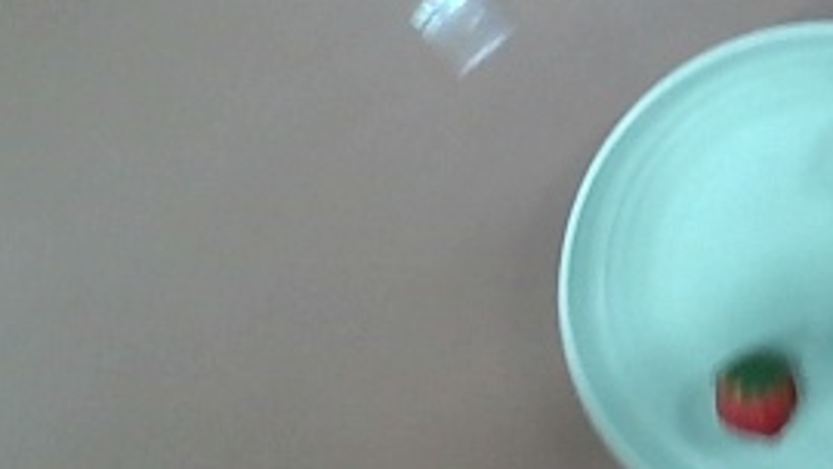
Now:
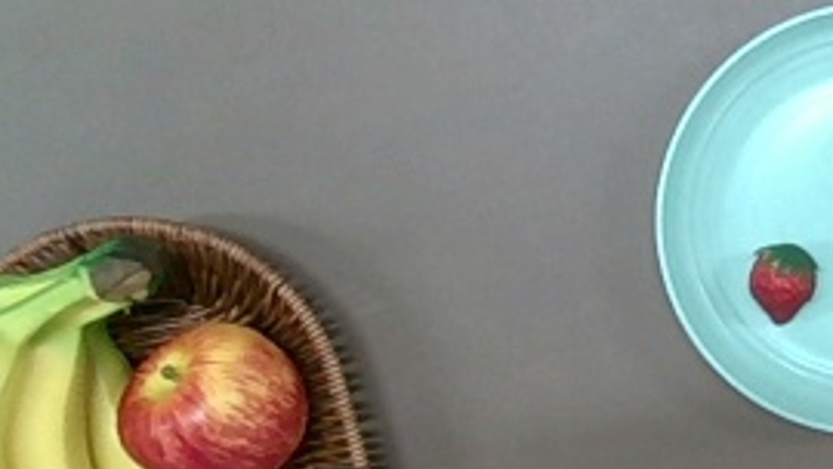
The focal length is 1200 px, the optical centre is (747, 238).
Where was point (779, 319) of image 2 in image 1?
[770, 437]
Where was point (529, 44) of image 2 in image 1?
[359, 231]
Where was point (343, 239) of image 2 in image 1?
out of view
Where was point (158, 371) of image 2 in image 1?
out of view
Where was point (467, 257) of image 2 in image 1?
out of view
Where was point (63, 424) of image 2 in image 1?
out of view
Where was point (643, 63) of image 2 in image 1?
[497, 202]
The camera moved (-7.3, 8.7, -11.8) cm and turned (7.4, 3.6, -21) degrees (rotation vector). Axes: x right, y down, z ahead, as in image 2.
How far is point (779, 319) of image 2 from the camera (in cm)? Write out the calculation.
Same point in image 1: (770, 437)
Lens distortion: small
Corrected for the turn = (770, 437) rotated by (-7.4, -3.6, 21) degrees = (592, 579)
Parallax in y = 579 - 319 = 260 px
Pixels from centre = 579 - 238 = 341 px
Depth = (focal length * move down - pixels from centre * move ahead) / parallax = (1200 * 8.7 - 341 * (-11.8)) / 260 = (10440 - (-4023.8)) / 260 = 14463.8 / 260 = 55.6 cm
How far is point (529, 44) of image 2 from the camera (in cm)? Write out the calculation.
Same point in image 1: (359, 231)
Lens distortion: small
Corrected for the turn = (359, 231) rotated by (-7.4, -3.6, 21) degrees = (276, 229)
Parallax in x = 276 - 529 = -253 px
Pixels from centre = 276 - 747 = -471 px
Depth = (focal length * move right - pixels from centre * move ahead) / parallax = (1200 * (-7.3) - (-471) * (-11.8)) / (-253) = (-8760 - 5557.8) / (-253) = -14317.8 / (-253) = 56.6 cm
